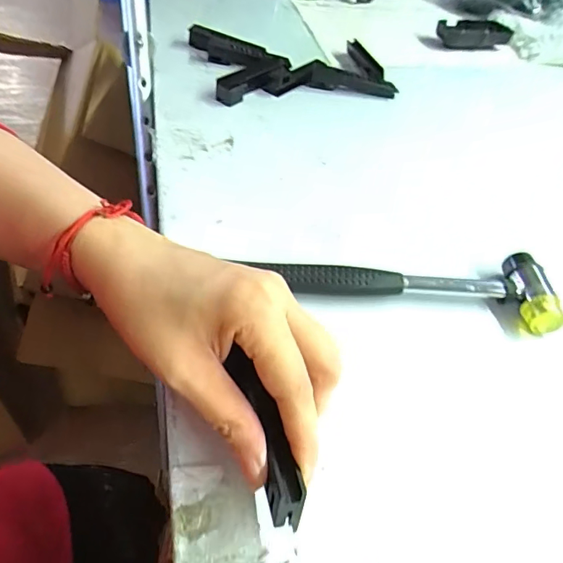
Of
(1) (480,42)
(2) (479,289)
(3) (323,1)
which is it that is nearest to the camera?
(2) (479,289)

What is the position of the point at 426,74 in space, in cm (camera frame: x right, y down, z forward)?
(18.4, -26.2, 57.8)

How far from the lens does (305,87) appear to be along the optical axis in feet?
1.671

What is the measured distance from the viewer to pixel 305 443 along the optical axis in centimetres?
19.2

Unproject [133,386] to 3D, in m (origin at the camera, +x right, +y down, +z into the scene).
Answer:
(-0.321, 0.228, 0.992)

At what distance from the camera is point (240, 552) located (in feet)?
0.661

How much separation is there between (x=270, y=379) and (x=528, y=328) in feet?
0.664

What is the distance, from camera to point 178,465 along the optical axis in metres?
0.224

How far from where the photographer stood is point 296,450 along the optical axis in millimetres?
194

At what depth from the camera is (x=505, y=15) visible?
0.693 m

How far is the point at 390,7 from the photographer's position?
0.740 m

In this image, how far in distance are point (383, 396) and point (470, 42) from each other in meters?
0.540

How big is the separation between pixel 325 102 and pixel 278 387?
1.372ft

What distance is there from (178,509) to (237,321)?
0.314ft

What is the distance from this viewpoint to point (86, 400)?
1000 millimetres

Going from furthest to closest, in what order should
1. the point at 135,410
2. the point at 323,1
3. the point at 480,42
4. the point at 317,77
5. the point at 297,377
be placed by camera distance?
1. the point at 135,410
2. the point at 323,1
3. the point at 480,42
4. the point at 317,77
5. the point at 297,377

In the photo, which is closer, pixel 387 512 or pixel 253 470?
pixel 253 470

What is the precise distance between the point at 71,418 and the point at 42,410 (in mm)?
64

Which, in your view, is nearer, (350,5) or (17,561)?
(17,561)

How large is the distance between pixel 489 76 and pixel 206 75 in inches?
14.51

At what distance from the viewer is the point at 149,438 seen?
100.7cm

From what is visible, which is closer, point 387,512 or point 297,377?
point 297,377

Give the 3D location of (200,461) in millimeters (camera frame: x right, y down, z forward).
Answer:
(-40, 88, 225)
